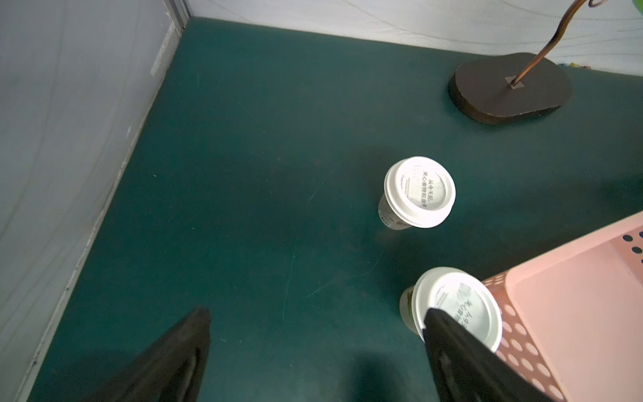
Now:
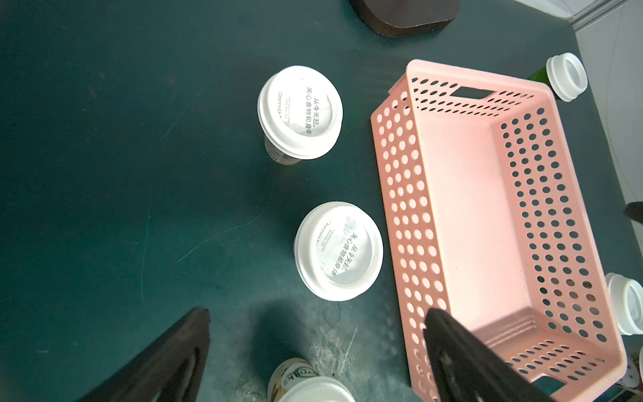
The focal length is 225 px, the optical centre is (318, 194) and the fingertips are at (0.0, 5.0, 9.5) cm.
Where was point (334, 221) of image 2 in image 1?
[448, 285]
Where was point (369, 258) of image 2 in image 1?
[486, 329]
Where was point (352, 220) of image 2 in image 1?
[467, 287]
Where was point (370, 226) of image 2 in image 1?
[487, 297]
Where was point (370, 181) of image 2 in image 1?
[474, 253]
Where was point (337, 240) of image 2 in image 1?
[451, 303]
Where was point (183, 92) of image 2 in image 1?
[323, 170]
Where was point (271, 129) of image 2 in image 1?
[395, 202]
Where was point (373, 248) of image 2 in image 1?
[491, 320]
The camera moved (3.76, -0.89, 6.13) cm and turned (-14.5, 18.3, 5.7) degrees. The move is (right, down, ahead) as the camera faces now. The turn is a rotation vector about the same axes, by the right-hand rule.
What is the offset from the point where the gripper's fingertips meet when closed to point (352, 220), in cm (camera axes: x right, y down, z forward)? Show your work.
Match in image 1: (467, 287)
Lens distortion: small
Without the rotation = (467, 287) rotated by (14.5, -18.3, -5.7) degrees = (378, 208)
Shift in x = 378 - 352 = 26 px
Pixels from centre = 378 - 318 = 60 px
Depth = (focal length * move right - pixels from centre * move ahead) / shift = (225 * 3.76 - 60 * 6.13) / 26 = (846 - 367.8) / 26 = 478.2 / 26 = 18.4 cm
Right of the camera ≈ 2.8 cm
Down from the camera ≈ 1.9 cm
Offset = (right, down, depth) - fingertips = (2.8, 1.9, 18.4) - (0.0, 5.0, 9.5) = (2.8, -3.1, 8.9) cm
Between the fingers? no
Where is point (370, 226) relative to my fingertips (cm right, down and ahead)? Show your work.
Match in image 1: (487, 297)
Lens distortion: small
Without the rotation = (487, 297) rotated by (14.5, -18.3, -5.7) degrees = (392, 213)
Shift in x = 392 - 370 = 22 px
Pixels from centre = 392 - 318 = 74 px
Depth = (focal length * move right - pixels from centre * move ahead) / shift = (225 * 3.76 - 74 * 6.13) / 22 = (846 - 453.62) / 22 = 392.38 / 22 = 17.8 cm
Right of the camera ≈ 4.1 cm
Down from the camera ≈ 2.3 cm
Offset = (right, down, depth) - fingertips = (4.1, 2.3, 17.8) - (0.0, 5.0, 9.5) = (4.1, -2.7, 8.3) cm
Between the fingers? no
